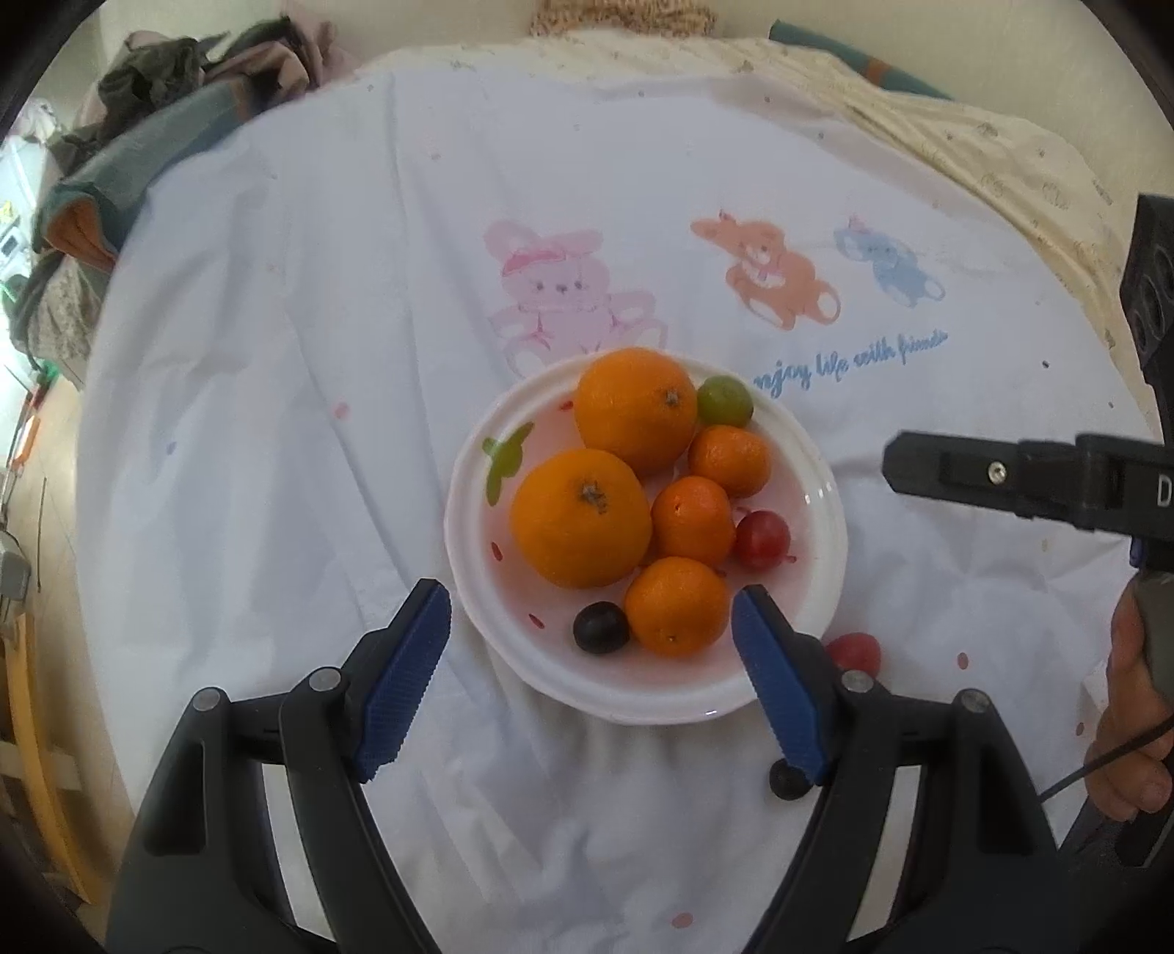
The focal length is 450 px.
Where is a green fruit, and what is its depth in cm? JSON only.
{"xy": [725, 401], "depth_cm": 22.8}
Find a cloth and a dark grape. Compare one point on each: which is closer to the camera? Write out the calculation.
Cloth: pixel (294, 368), depth ≈ 23.5 cm
Dark grape: pixel (600, 628), depth ≈ 18.4 cm
Depths: 18.4 < 23.5
Answer: dark grape
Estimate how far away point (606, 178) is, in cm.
35.9
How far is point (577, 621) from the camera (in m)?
0.189
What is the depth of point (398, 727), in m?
0.074
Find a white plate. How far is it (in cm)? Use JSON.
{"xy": [828, 514], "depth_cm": 21.2}
